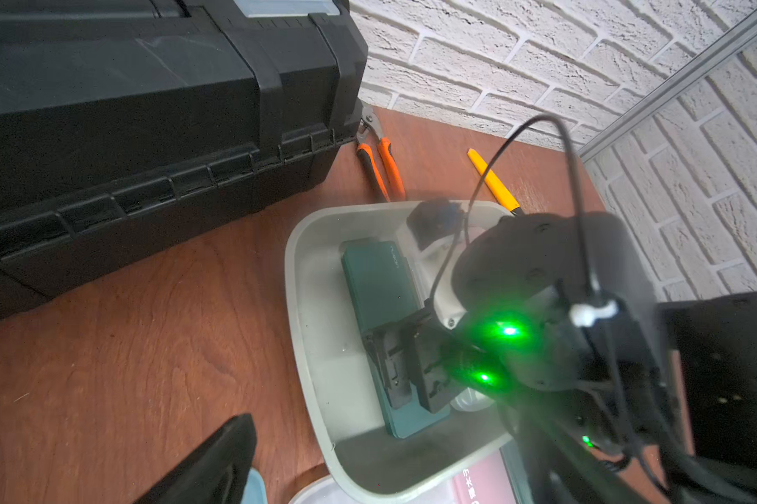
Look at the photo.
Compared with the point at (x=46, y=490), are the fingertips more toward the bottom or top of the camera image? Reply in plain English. The fingertips are nearer the top of the camera image than the point at (x=46, y=490).
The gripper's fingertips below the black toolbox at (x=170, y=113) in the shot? Yes.
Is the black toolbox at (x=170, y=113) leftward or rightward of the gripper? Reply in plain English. Looks like left.
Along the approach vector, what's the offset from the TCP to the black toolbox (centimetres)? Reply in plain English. 12.6 cm.
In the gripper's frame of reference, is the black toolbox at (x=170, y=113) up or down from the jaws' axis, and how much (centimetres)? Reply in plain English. Shift 8.5 cm up.
